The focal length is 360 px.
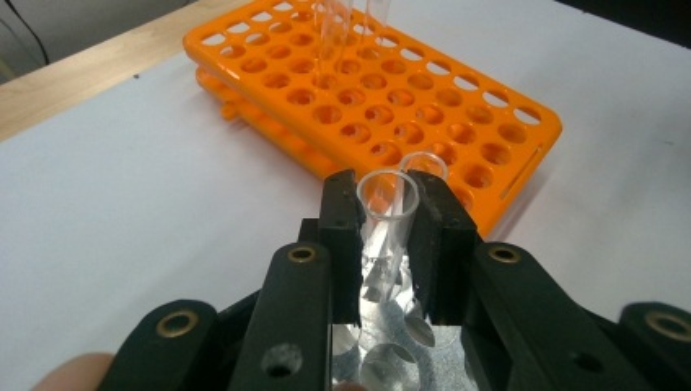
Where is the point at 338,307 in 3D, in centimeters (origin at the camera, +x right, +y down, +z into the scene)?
(-0.2, 2.6, 8.1)

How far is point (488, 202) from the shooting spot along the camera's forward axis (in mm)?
181

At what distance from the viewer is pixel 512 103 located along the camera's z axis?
0.741 feet

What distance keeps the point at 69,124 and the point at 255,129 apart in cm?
14.0

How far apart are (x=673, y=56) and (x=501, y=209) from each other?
0.328 m

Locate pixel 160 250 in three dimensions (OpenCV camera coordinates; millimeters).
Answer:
(-110, 33, 210)

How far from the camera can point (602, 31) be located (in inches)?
14.47

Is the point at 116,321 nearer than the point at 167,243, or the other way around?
the point at 116,321

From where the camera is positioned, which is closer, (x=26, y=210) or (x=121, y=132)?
(x=26, y=210)

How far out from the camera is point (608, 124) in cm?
28.9

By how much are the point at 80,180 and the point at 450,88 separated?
255mm

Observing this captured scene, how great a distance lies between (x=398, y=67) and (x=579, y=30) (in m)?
0.255

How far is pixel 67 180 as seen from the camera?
0.775 feet

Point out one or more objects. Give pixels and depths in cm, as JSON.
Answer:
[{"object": "orange rack", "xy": [422, 123], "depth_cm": 21.1}]

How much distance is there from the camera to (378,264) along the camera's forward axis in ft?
0.333

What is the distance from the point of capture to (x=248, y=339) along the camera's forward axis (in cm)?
5.3

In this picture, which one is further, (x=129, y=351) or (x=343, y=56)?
(x=343, y=56)

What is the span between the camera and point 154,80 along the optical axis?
296mm
